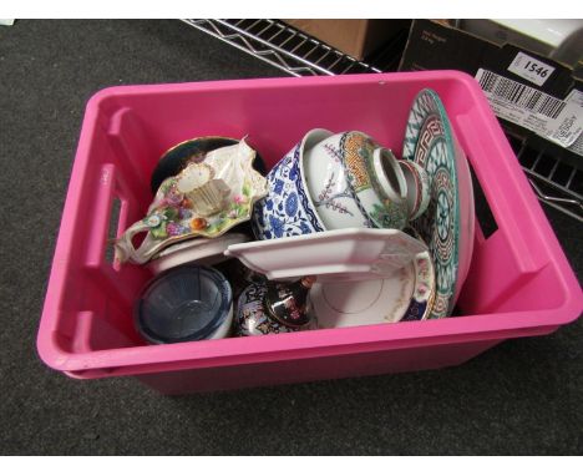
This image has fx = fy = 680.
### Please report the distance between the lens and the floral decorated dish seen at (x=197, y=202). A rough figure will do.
72 cm

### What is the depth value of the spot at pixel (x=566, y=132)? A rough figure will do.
81 cm

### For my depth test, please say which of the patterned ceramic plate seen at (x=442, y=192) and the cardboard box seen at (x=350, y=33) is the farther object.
the cardboard box

